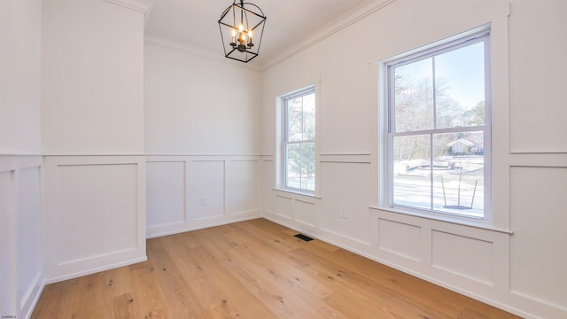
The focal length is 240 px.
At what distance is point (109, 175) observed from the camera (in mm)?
2422

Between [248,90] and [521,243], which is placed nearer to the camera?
[521,243]

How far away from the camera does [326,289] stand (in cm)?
202

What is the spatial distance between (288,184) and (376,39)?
2408 mm

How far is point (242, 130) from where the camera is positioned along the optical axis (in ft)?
13.7

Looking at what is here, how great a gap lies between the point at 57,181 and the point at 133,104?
970 mm

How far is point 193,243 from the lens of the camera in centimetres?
308

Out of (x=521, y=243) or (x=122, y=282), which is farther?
(x=122, y=282)

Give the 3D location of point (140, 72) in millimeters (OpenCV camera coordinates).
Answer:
(-1513, -923, 2570)

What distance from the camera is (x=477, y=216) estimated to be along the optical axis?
1.96 meters

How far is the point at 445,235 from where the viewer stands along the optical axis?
204 centimetres

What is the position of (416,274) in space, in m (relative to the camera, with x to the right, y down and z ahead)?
(1.21, 1.04, 2.20)

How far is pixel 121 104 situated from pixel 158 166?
3.72ft

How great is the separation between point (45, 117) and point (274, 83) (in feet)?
9.47

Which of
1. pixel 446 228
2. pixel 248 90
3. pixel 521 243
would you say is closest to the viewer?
pixel 521 243

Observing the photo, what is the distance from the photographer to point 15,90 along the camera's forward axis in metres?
1.57

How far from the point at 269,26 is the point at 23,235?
307 cm

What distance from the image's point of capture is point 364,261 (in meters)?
2.52

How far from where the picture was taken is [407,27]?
89.7 inches

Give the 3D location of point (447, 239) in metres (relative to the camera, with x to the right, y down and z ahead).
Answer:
(1.37, 0.67, 2.03)

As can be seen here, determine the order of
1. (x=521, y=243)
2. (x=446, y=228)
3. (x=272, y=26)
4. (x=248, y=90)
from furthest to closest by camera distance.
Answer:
1. (x=248, y=90)
2. (x=272, y=26)
3. (x=446, y=228)
4. (x=521, y=243)

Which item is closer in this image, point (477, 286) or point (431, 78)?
point (477, 286)

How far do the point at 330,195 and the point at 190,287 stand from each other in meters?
1.83
